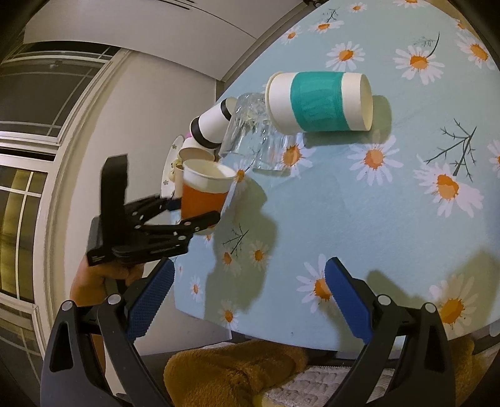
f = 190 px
The breadth of the orange-sleeved cup at (207, 180) is about 5.9 centimetres.
The orange-sleeved cup at (207, 180) lies at roughly 21.9 centimetres from the camera.
The orange-sleeved cup at (207, 180) lies at a distance from the teal-sleeved cup at (322, 100) of about 15.0 centimetres.
